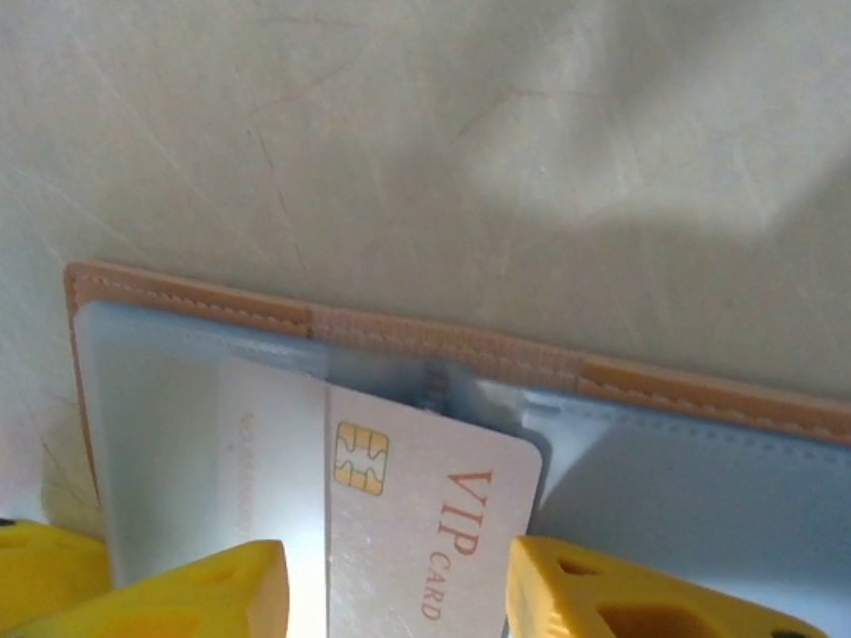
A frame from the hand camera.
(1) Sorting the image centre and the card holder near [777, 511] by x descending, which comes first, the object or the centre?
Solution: the object
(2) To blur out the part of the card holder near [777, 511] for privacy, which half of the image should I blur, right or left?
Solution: right
